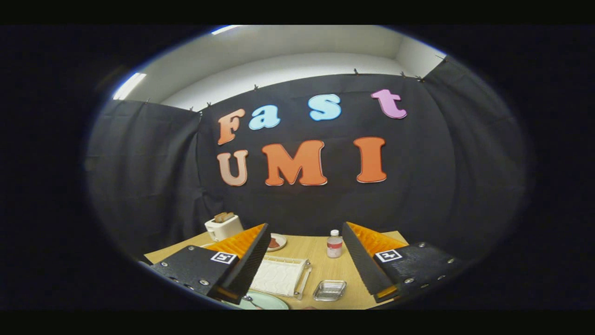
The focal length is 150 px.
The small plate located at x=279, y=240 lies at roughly 29.7 in from the camera.
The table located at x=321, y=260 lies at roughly 22.8 in from the camera.
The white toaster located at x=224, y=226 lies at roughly 26.5 in from the camera.
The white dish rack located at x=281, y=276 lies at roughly 18.2 in from the camera.
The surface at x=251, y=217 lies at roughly 36.0 in from the camera.
